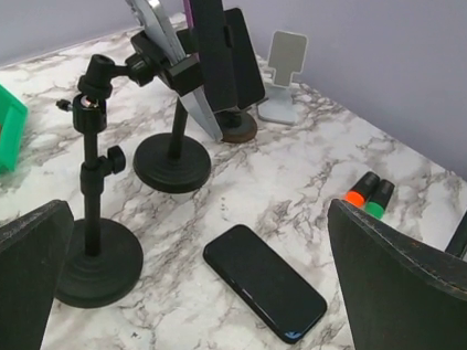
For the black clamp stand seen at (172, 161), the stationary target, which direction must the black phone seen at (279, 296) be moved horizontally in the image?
left

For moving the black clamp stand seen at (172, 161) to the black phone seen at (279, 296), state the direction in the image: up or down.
down

